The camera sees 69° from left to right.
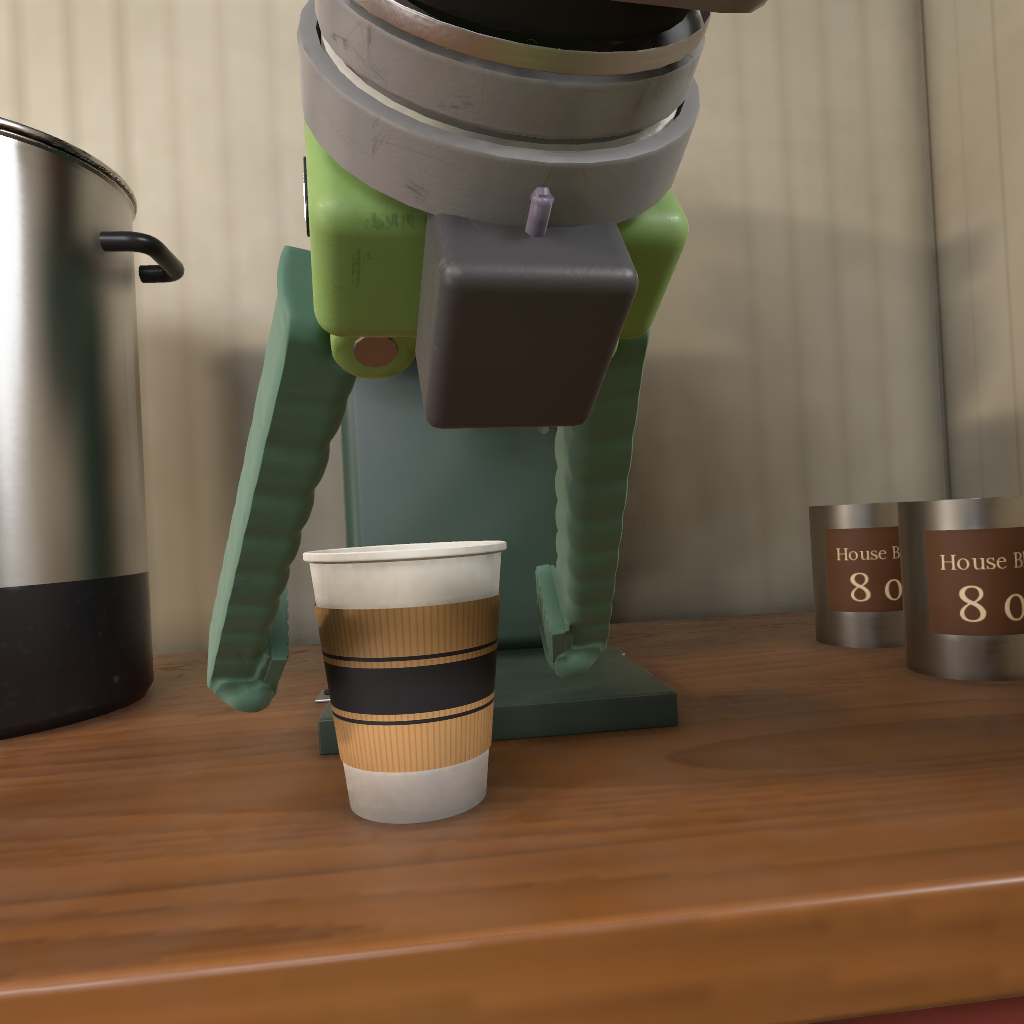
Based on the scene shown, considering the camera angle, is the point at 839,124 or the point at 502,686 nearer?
the point at 502,686

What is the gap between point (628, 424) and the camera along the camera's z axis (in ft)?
0.65

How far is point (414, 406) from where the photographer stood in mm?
558

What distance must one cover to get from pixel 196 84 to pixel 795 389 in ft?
2.43

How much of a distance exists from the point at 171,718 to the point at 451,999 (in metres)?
0.35

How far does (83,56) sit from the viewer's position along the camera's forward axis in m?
0.79

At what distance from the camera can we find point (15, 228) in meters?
0.48

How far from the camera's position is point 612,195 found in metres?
0.12

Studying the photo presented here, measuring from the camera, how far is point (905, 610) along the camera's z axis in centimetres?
53.5

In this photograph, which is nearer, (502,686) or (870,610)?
(502,686)

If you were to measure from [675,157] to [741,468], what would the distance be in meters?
0.77

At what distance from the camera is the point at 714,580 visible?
2.785 ft

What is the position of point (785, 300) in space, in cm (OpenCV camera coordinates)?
(31.7, -24.5, 86.3)

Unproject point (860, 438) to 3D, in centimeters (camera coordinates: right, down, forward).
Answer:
(40.7, -8.6, 87.0)

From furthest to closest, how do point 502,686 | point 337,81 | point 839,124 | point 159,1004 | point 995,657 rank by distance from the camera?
1. point 839,124
2. point 995,657
3. point 502,686
4. point 159,1004
5. point 337,81

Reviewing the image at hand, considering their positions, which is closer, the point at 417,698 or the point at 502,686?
the point at 417,698

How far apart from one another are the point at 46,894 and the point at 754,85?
97.7cm

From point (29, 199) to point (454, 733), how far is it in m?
0.46

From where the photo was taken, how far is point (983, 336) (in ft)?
2.65

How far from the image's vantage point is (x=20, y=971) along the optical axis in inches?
8.41

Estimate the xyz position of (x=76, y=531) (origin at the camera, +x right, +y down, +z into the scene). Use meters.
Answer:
(-0.296, 0.013, 0.505)

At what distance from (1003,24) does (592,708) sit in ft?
2.73

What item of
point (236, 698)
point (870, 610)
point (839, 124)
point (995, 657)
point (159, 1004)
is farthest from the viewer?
point (839, 124)
